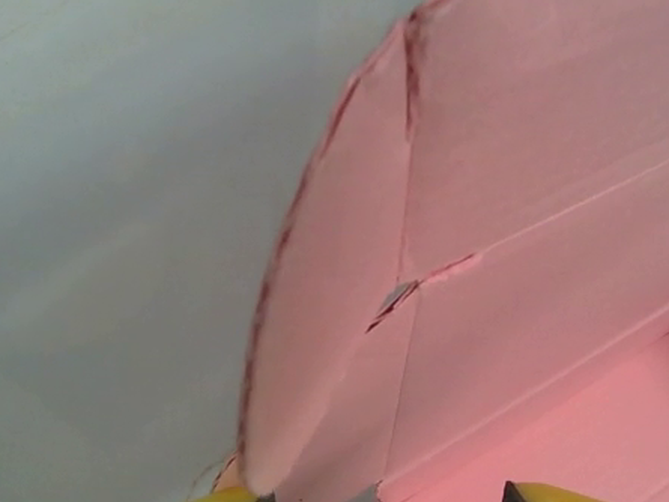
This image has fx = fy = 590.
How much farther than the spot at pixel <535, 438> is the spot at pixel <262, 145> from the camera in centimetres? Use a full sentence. The spot at pixel <262, 145> is more remote from the camera than the spot at pixel <535, 438> by 6 cm.
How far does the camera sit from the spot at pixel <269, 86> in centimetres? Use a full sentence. In this image, the depth of the spot at pixel <269, 86> is roughly 29 cm.
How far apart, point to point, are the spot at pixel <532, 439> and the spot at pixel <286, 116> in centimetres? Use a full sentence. The 3D distance between the spot at pixel <532, 439> and the spot at pixel <286, 116> comes to 18 cm.
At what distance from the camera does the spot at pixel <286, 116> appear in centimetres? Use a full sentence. From the lens, the spot at pixel <286, 116> is about 28 cm away.
